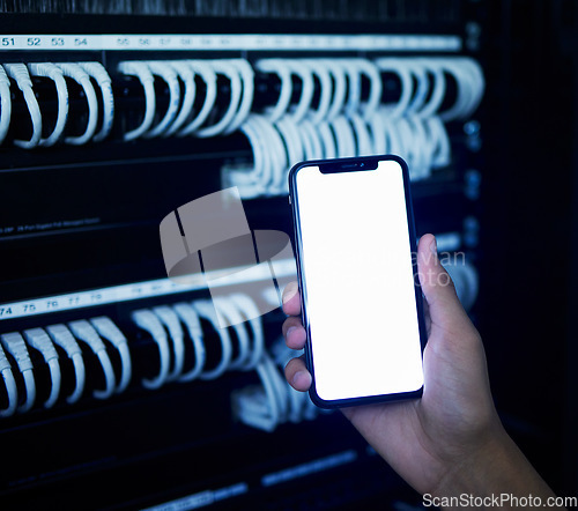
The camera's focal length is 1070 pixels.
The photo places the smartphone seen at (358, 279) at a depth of 624 mm.
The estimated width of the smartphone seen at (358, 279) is 68 mm.
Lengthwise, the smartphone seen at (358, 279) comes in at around 142 mm.
